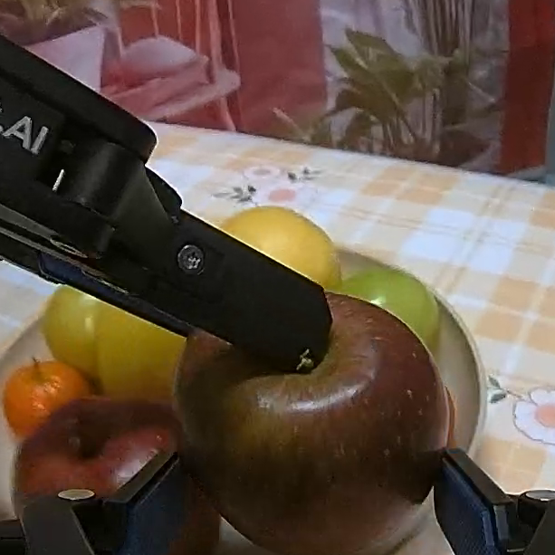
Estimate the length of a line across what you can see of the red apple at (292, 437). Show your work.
Real size ≈ 5.3 cm
Opposite edges: (188, 470), (445, 390)
Size in the image = sqrt((445 - 188)^2 + (470 - 390)^2) = 269 px
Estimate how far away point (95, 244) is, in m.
0.083
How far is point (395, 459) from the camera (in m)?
0.124
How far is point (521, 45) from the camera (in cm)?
88.6
